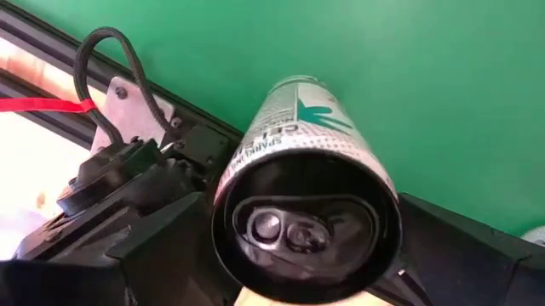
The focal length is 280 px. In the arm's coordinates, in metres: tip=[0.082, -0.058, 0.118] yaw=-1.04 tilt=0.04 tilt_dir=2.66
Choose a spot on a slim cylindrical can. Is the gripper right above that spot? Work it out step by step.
Slim cylindrical can: pixel (303, 195)
Spot straight below the gripper: (300, 203)
Offset right in the image ≈ -0.002 m
Offset up in the image ≈ 0.017 m
Image right, in the arm's axes = (cos(yaw), sin(yaw)) = (cos(-1.04), sin(-1.04)) = (0.506, -0.862)
Image up, in the arm's axes = (-sin(yaw), cos(yaw)) = (0.862, 0.506)
Move = offset right × image right + offset up × image up = -0.002 × (0.506, -0.862) + 0.017 × (0.862, 0.506) = (0.014, 0.010) m
Target = tip + move = (0.082, -0.058) + (0.014, 0.010) = (0.096, -0.048) m
Distance to move = √(0.014² + 0.010²) = 0.017 m
Lined up (within 0.02 m)? 0.017 < 0.02, so yes
